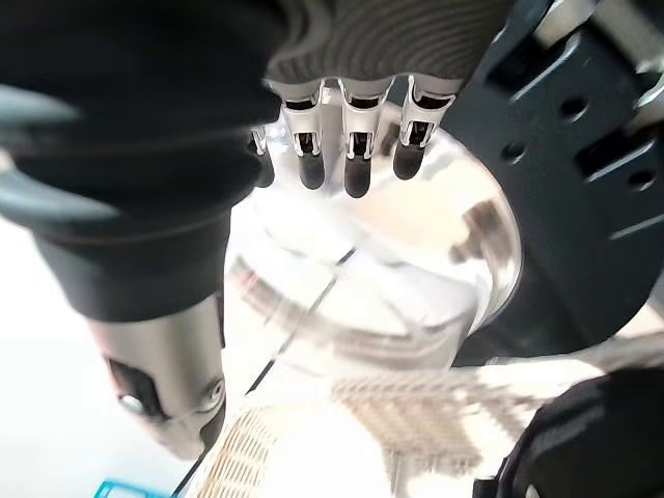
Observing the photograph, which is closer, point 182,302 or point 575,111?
point 182,302

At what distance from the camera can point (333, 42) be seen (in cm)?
6.5

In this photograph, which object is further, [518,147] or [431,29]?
[518,147]

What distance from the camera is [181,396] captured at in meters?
0.075

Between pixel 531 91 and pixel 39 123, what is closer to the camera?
pixel 39 123

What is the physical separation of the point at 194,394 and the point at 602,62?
0.214 m

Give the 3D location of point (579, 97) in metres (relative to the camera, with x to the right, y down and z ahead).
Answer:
(0.128, -0.082, 0.159)

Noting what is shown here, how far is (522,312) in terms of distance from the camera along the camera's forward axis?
0.250 m

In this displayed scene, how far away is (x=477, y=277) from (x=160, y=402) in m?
0.245

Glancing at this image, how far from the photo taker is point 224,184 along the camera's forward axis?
0.191 feet

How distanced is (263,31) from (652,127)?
0.201m

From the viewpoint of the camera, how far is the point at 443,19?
6.3 centimetres

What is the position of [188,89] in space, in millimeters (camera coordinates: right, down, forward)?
(-18, -25, 47)

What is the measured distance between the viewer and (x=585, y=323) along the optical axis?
0.761ft

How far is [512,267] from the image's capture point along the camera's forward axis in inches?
9.19

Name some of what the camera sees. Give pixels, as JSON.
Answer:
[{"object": "garment", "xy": [591, 437]}]

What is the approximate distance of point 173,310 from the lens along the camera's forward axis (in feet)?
0.214

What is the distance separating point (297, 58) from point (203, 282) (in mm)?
50
